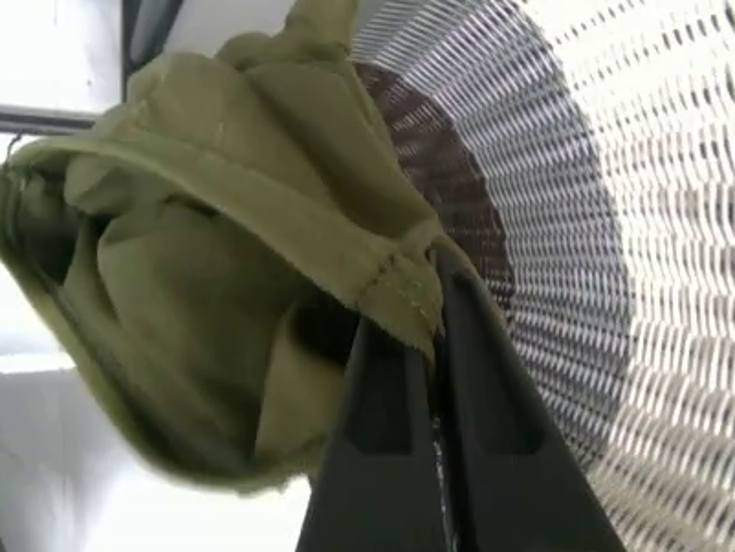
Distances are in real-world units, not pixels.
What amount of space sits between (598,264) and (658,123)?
13.6cm

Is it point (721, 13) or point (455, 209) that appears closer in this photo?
point (721, 13)

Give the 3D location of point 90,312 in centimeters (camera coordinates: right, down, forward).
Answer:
(-8.3, 1.1, 17.9)

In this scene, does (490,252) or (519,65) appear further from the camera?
(490,252)

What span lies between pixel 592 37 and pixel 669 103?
0.064 meters

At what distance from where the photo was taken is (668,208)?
38.9 centimetres

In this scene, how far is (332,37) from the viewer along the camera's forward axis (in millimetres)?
190

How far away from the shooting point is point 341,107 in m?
0.156

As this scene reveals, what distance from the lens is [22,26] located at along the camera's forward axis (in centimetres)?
53.8

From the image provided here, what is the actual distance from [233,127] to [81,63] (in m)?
0.502

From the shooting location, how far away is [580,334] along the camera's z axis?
1.681 feet

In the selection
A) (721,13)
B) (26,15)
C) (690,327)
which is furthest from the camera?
(26,15)

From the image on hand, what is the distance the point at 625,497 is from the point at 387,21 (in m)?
0.392

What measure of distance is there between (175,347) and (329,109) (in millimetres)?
75

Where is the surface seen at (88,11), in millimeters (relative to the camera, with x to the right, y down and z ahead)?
(-262, -249, 558)

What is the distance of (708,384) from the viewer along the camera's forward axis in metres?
0.397

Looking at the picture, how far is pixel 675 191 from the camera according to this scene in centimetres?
37.8

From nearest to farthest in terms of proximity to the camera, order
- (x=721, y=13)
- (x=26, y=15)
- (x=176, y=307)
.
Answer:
(x=176, y=307) < (x=721, y=13) < (x=26, y=15)

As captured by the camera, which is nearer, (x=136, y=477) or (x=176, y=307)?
(x=176, y=307)

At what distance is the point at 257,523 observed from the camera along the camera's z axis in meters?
0.688

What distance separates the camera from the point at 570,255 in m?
0.498

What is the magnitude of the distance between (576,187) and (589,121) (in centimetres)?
5.8

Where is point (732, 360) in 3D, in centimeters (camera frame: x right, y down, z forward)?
(23.8, 5.5, 38.1)
